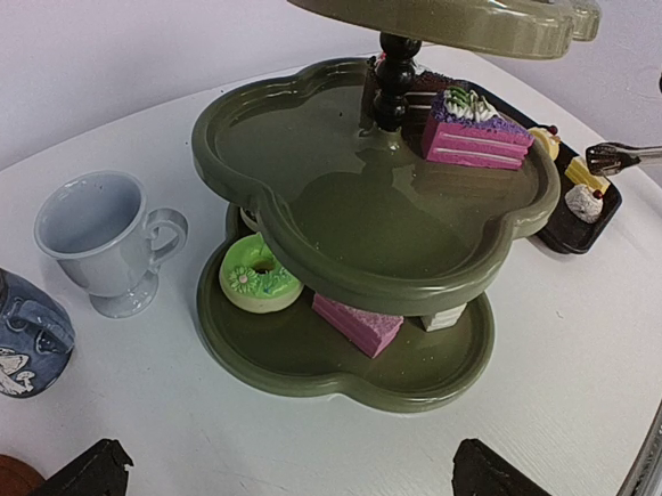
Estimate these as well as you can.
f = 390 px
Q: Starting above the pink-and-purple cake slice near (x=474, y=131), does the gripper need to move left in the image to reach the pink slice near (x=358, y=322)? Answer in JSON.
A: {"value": "yes"}
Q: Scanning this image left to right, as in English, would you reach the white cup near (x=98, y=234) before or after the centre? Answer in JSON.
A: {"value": "before"}
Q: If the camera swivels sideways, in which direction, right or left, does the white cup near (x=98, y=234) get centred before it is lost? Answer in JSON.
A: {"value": "left"}
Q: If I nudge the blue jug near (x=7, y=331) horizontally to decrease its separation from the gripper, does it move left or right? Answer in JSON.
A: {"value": "right"}
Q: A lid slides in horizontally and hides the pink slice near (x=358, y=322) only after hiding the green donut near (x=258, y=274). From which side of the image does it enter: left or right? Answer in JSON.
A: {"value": "left"}
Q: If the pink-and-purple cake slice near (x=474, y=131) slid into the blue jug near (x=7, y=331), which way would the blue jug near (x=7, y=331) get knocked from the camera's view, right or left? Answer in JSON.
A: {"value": "left"}
